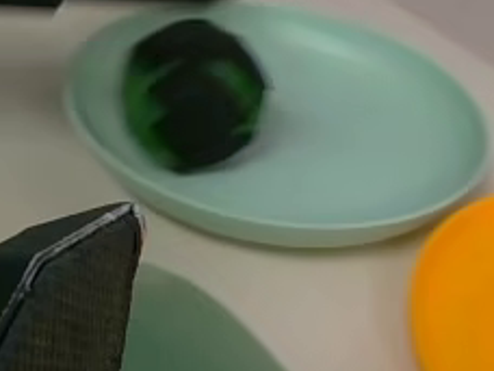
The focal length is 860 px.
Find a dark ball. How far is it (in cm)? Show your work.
Pixel: (193, 92)
Endpoints: (147, 35), (236, 153)
Apparent span = sqrt((236 - 147)^2 + (153 - 35)^2) = 148 px
Real span: about 6.6 cm
Depth = focal length * real span / apparent span = 860 * 6.6 / 148 = 38.4 cm
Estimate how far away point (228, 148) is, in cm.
39.5
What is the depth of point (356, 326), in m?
0.33
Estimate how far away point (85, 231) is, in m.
0.09
